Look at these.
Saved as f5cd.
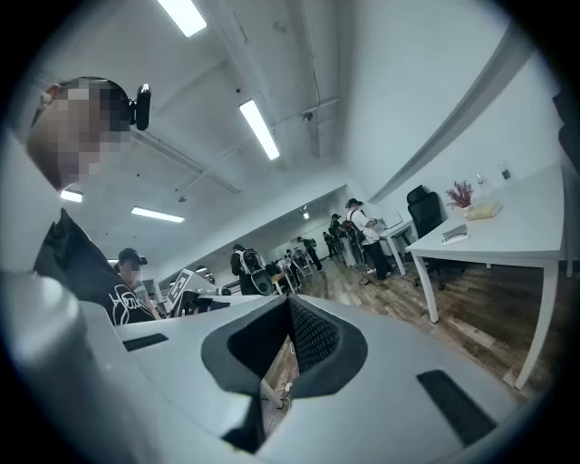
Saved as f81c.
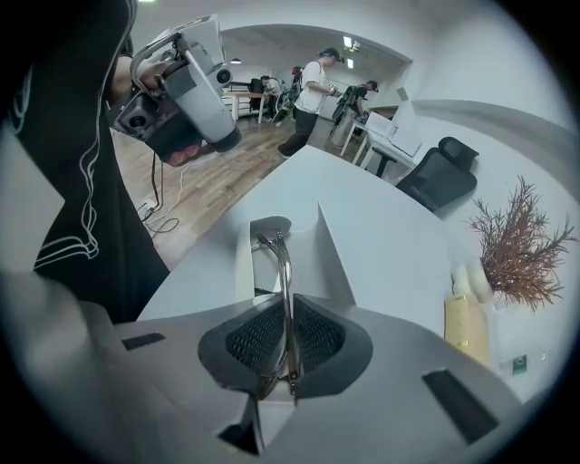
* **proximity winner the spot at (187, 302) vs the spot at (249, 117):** the spot at (187, 302)
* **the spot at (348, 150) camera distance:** 283 cm
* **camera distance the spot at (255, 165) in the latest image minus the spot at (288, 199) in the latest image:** 146 cm
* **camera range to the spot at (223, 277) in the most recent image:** 12 cm
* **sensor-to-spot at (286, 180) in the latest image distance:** 25 cm
